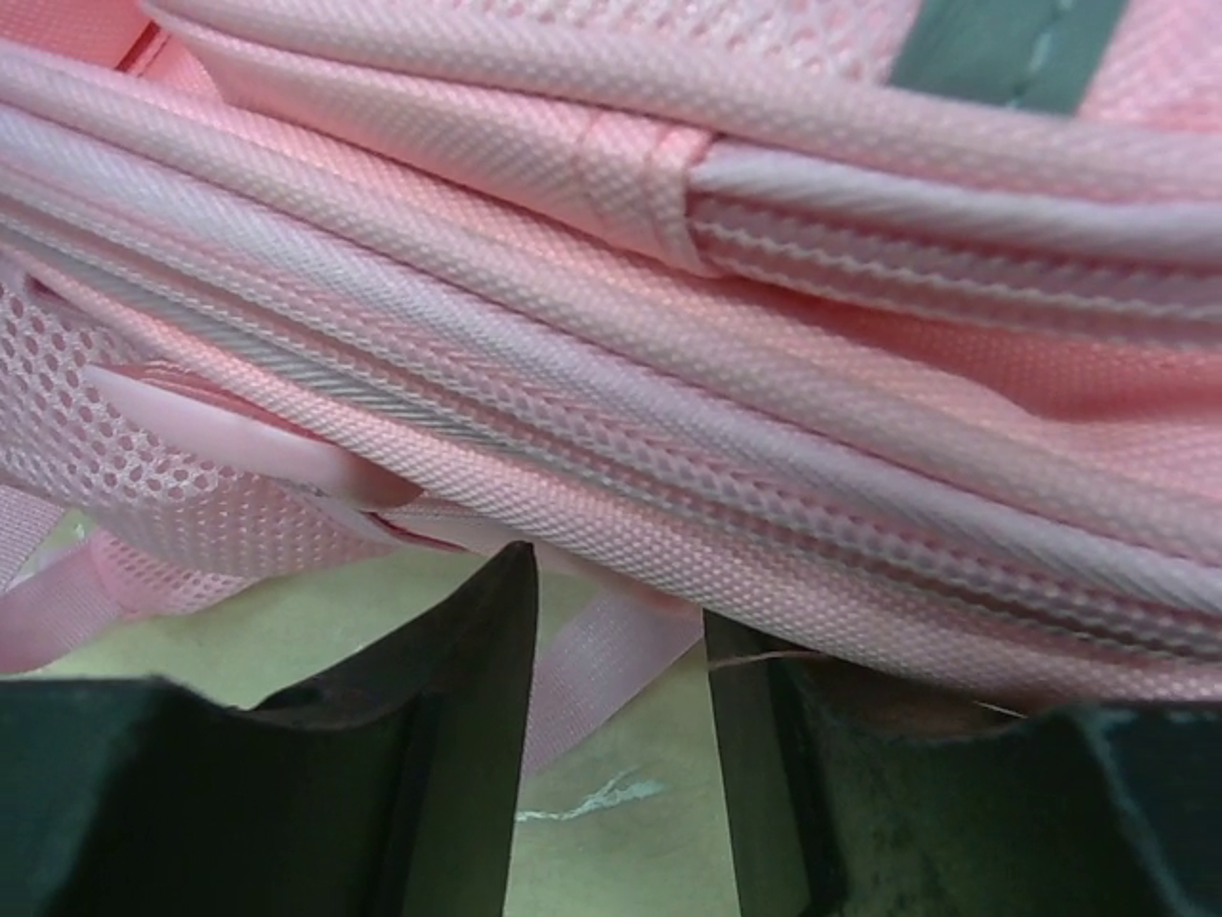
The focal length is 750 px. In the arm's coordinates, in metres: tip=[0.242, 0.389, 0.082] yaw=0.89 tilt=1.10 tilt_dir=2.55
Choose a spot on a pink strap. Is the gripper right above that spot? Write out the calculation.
Pink strap: pixel (621, 640)
Going straight down, the gripper lands at: (619, 560)
Offset right in the picture ≈ -0.009 m
Offset up in the picture ≈ -0.015 m
Picture right, in the arm's axes = (cos(yaw), sin(yaw)) = (cos(0.89), sin(0.89)) = (0.629, 0.777)
Picture up, in the arm's axes = (-sin(yaw), cos(yaw)) = (-0.777, 0.629)
Move = offset right × picture right + offset up × picture up = -0.009 × (0.629, 0.777) + (-0.015) × (-0.777, 0.629) = (0.006, -0.016) m
New position = tip + move = (0.242, 0.389) + (0.006, -0.016) = (0.248, 0.373) m
Length of the move = √(0.006² + (-0.016)²) = 0.017 m
Lined up (within 0.02 m)? 0.017 < 0.02, so yes
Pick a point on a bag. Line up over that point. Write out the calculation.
Bag: pixel (804, 314)
Going straight down, the gripper lands at: (619, 560)
Offset right in the picture ≈ 0.033 m
Offset up in the picture ≈ 0.014 m
Picture right, in the arm's axes = (cos(yaw), sin(yaw)) = (cos(0.89), sin(0.89)) = (0.629, 0.777)
Picture up, in the arm's axes = (-sin(yaw), cos(yaw)) = (-0.777, 0.629)
Move = offset right × picture right + offset up × picture up = 0.033 × (0.629, 0.777) + 0.014 × (-0.777, 0.629) = (0.010, 0.034) m
New position = tip + move = (0.242, 0.389) + (0.010, 0.034) = (0.252, 0.423) m
Length of the move = √(0.010² + 0.034²) = 0.035 m
Lined up before the move (within 0.02 m)? 0.035 ≥ 0.02, so no
